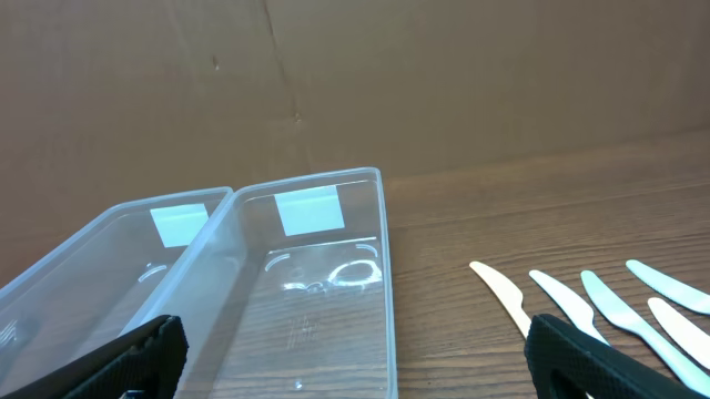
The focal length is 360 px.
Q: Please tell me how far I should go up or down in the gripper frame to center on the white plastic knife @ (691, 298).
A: 135 mm down
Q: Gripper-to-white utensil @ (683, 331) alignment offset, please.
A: 262 mm to the right / 143 mm down
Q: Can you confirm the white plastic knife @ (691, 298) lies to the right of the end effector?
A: yes
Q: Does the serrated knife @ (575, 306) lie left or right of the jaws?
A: right
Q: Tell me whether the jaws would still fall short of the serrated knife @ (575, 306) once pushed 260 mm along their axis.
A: no
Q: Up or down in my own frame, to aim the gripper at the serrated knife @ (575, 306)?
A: down
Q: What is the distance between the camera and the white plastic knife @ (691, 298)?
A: 307 mm
